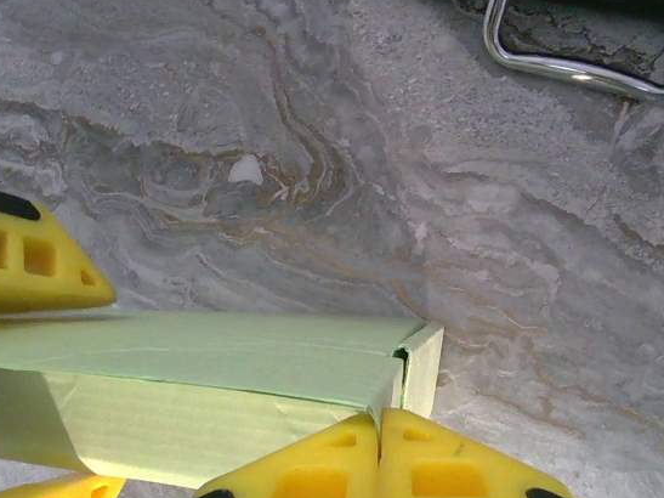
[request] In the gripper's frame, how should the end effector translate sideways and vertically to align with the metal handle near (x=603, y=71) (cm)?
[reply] 10.6 centimeters right, then 5.8 centimeters up
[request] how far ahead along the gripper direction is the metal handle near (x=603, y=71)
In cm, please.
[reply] Approximately 16.4 centimeters
